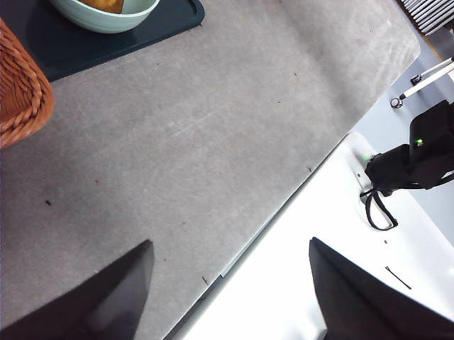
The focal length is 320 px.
Horizontal side of the fingertips where the bowl at <96, 20> appears: left
For the dark tray at <64, 49> to line up with the gripper, a person would need to move it in this view to the right.
